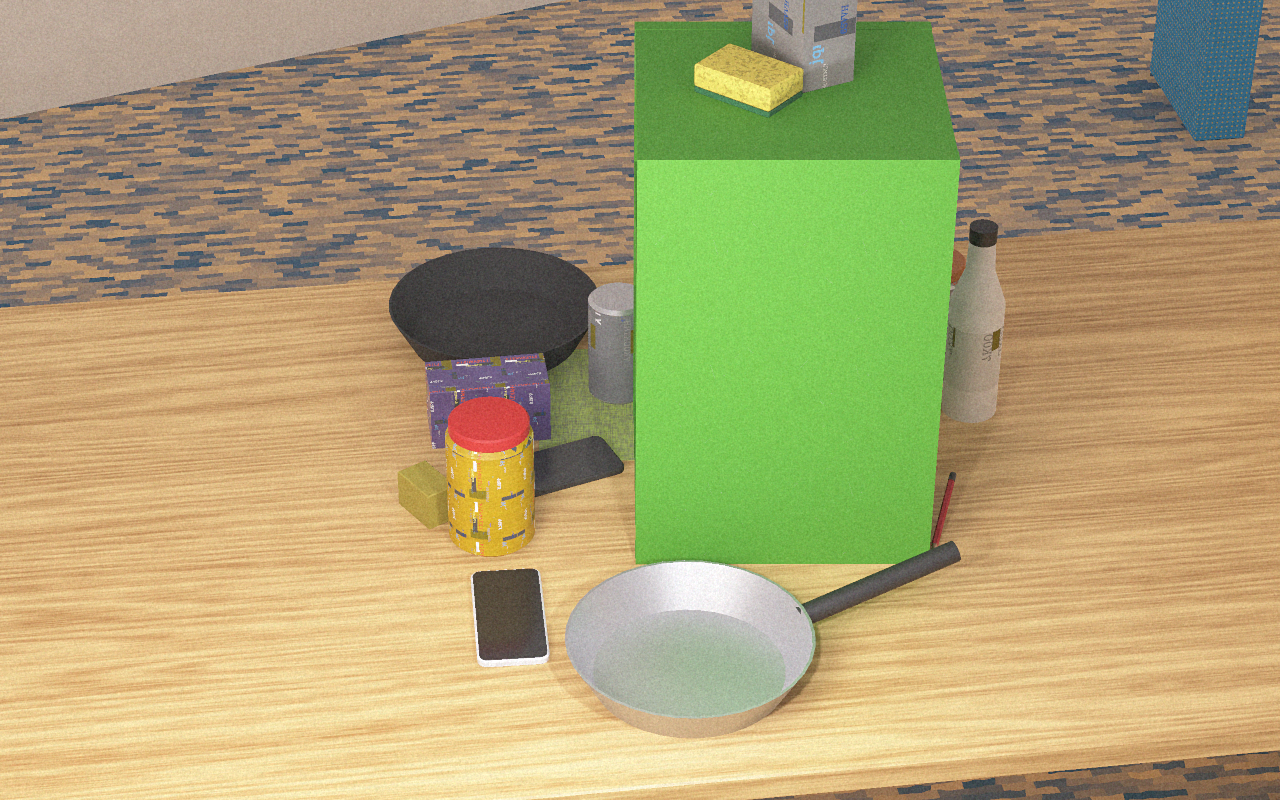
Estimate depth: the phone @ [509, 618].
roughly 2.74 m

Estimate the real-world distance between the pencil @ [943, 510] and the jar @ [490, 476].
roughly 0.48 m

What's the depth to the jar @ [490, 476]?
roughly 2.77 m

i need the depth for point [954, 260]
roughly 3.06 m

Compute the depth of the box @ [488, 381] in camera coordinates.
roughly 2.97 m

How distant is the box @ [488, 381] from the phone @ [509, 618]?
roughly 0.33 m

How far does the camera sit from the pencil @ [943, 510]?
roughly 2.90 m

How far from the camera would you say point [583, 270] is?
roughly 3.30 m

